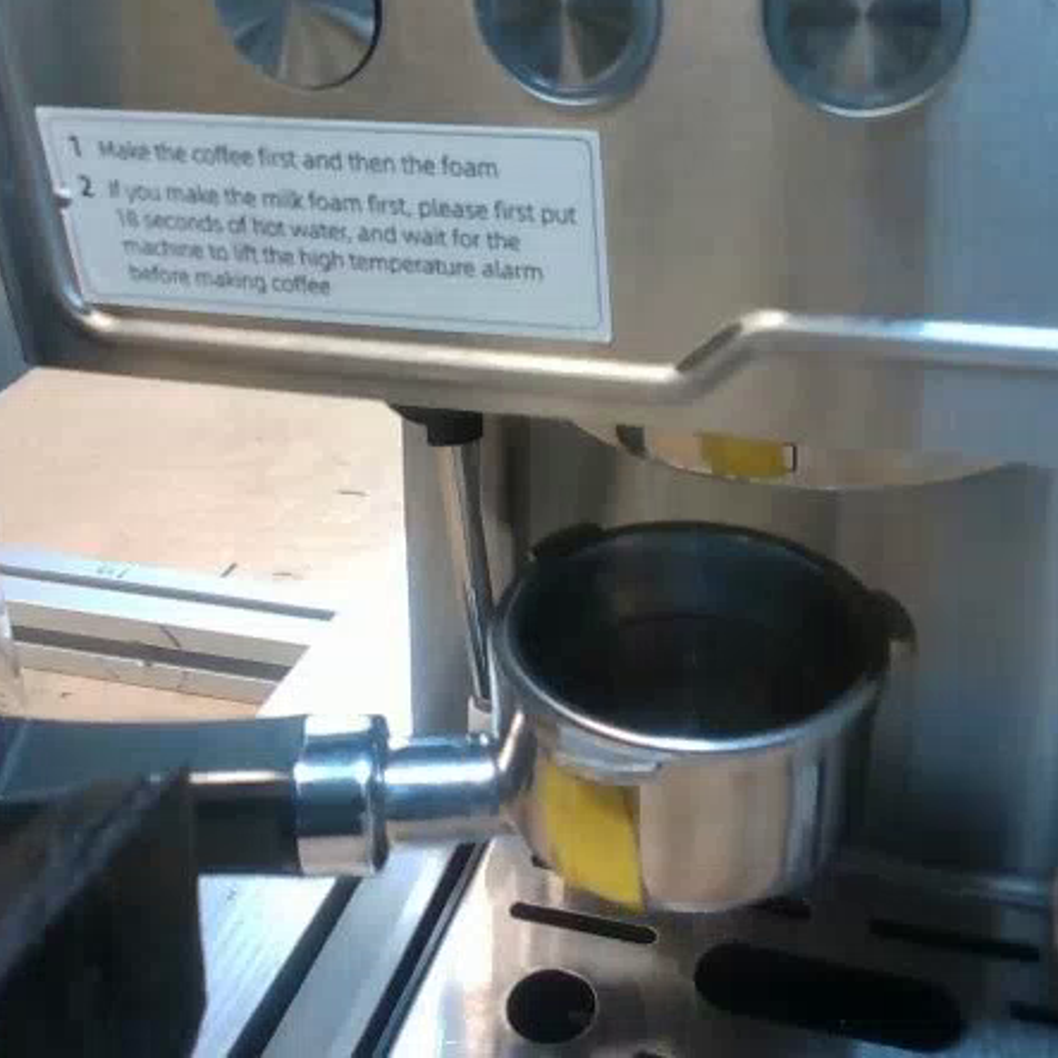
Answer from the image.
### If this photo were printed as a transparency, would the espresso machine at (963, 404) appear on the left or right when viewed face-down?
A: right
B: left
B

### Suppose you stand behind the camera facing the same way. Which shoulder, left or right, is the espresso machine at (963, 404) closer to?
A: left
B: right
B

